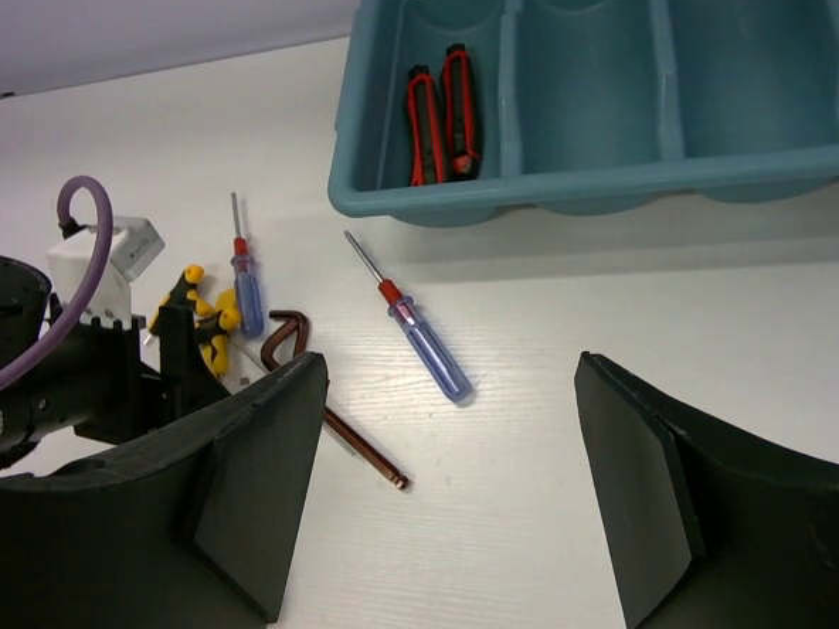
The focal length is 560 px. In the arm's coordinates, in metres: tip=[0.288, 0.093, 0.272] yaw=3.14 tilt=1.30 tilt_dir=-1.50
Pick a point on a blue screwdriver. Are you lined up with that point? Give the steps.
Blue screwdriver: pixel (435, 359)
Going straight down, the gripper lands at: (553, 475)
Offset right in the picture ≈ -0.081 m
Offset up in the picture ≈ 0.088 m
Picture right, in the arm's axes = (cos(yaw), sin(yaw)) = (cos(3.14), sin(3.14)) = (-1.000, 0.002)
Picture up, in the arm's axes = (-sin(yaw), cos(yaw)) = (-0.002, -1.000)
Move = offset right × picture right + offset up × picture up = -0.081 × (-1.000, 0.002) + 0.088 × (-0.002, -1.000) = (0.081, -0.088) m
Goal = tip + move = (0.288, 0.093) + (0.081, -0.088) = (0.369, 0.005) m
Distance to move = √(0.081² + (-0.088)²) = 0.120 m
Lined up (within 0.02 m)? 0.120 ≥ 0.02, so no
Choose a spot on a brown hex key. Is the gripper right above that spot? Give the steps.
Brown hex key: pixel (298, 325)
Going straight down, the gripper lands at: (553, 475)
Offset right in the picture ≈ -0.209 m
Offset up in the picture ≈ 0.131 m
Picture right, in the arm's axes = (cos(yaw), sin(yaw)) = (cos(3.14), sin(3.14)) = (-1.000, 0.002)
Picture up, in the arm's axes = (-sin(yaw), cos(yaw)) = (-0.002, -1.000)
Move = offset right × picture right + offset up × picture up = -0.209 × (-1.000, 0.002) + 0.131 × (-0.002, -1.000) = (0.209, -0.131) m
Goal = tip + move = (0.288, 0.093) + (0.209, -0.131) = (0.497, -0.038) m
Distance to move = √(0.209² + (-0.131)²) = 0.247 m
Lined up (within 0.02 m)? 0.247 ≥ 0.02, so no
